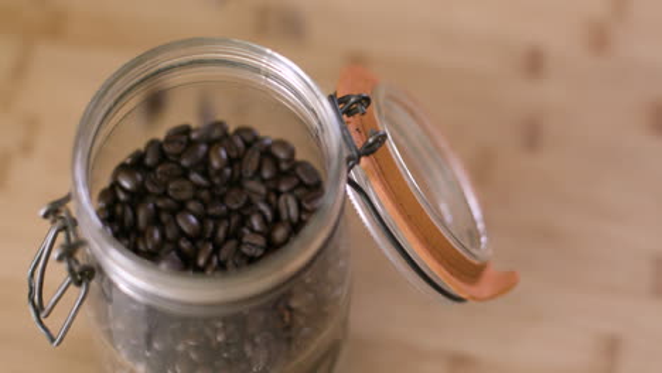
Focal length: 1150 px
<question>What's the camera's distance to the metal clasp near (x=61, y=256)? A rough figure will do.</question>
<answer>Somewhere near 39 centimeters.</answer>
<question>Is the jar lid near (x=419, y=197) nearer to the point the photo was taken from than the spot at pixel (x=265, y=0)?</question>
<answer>Yes</answer>
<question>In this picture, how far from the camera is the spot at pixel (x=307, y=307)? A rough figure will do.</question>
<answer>I'd estimate 42 centimeters.</answer>
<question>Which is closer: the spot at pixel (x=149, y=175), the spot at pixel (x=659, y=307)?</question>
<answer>The spot at pixel (x=149, y=175) is nearer.</answer>
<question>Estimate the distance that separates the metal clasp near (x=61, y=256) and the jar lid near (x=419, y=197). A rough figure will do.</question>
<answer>13 centimeters or so.</answer>
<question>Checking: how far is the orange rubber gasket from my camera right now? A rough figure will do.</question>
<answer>Close to 42 centimeters.</answer>
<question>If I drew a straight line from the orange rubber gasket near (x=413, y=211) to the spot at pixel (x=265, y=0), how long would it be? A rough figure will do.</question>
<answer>Estimated: 20 centimeters.</answer>
